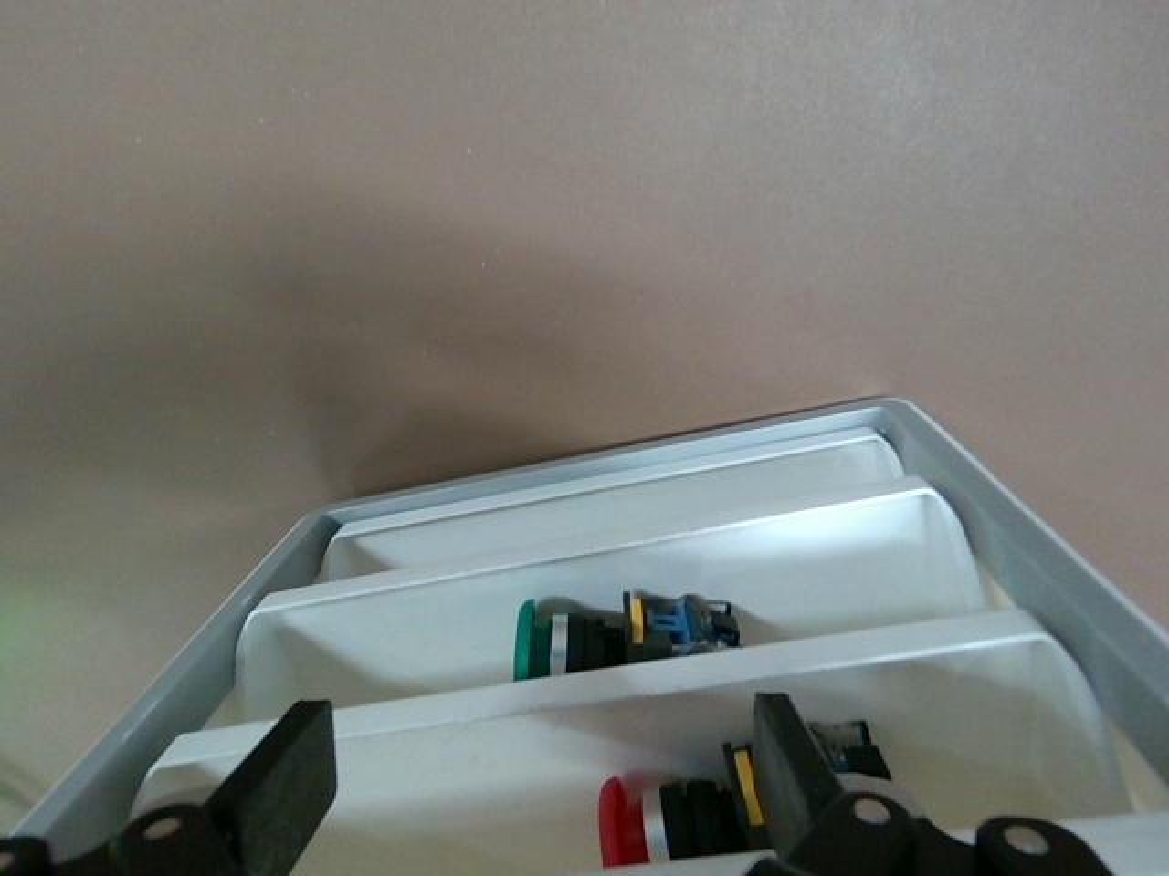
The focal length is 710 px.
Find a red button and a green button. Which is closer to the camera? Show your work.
Red button: at (631, 823), depth ≈ 18.2 cm
Green button: at (541, 641), depth ≈ 24.1 cm
Comparison: 18.2 < 24.1
Answer: red button
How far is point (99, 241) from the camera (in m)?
0.31
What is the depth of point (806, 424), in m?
0.30
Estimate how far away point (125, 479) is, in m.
0.36
